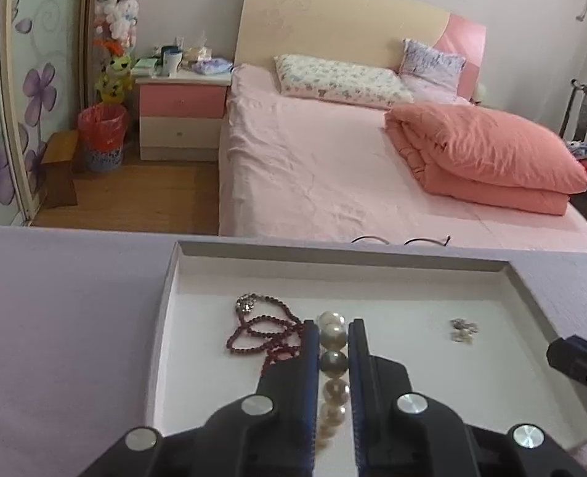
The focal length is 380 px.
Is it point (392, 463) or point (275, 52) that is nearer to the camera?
point (392, 463)

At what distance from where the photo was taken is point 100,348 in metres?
0.242

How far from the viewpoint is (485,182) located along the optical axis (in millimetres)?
1096

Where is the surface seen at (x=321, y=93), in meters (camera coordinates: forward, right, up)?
(1.630, 0.119, 0.659)

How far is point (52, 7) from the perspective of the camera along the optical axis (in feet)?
3.907

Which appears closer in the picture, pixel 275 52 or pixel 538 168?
pixel 538 168

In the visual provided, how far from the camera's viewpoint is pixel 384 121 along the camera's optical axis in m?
1.604

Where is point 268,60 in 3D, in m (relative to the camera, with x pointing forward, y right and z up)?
(1.888, -0.151, 0.962)

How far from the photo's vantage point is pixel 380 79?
1793 millimetres

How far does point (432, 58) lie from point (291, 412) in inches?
88.01

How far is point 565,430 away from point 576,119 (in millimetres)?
2723

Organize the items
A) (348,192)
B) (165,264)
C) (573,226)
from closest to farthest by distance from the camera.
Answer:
1. (165,264)
2. (348,192)
3. (573,226)

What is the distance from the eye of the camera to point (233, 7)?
1741mm

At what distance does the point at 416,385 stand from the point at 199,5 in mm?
2065

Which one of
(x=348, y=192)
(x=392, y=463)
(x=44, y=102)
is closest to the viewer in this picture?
(x=392, y=463)

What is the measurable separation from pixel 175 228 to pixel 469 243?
1.092 metres

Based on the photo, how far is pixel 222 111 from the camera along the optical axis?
1757 millimetres

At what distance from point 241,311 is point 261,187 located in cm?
75.5

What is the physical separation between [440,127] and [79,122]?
1.588 metres

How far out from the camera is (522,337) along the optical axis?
307 millimetres

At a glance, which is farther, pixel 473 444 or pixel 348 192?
pixel 348 192

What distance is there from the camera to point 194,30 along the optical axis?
5.838ft

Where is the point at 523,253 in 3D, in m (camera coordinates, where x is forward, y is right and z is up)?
(0.429, 0.299, -0.020)
